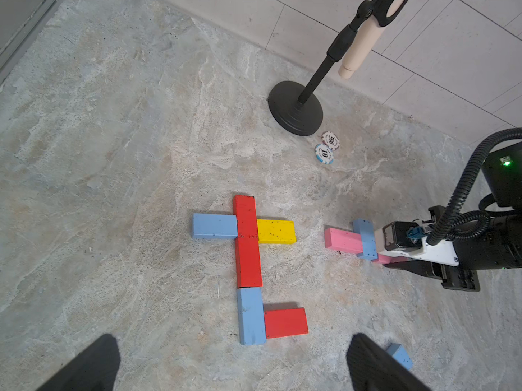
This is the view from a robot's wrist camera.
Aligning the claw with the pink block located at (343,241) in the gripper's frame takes 169mm to the right and 129mm down.
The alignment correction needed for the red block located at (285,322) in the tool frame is 65mm to the right and 172mm down.
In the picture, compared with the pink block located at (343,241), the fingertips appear lower.
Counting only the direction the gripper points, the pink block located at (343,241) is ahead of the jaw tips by 245mm.
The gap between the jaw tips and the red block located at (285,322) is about 233mm.
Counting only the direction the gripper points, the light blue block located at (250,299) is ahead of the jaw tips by 153mm.
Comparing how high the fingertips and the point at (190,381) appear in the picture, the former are higher.
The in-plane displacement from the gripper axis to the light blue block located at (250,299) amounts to 19mm to the right and 145mm down.
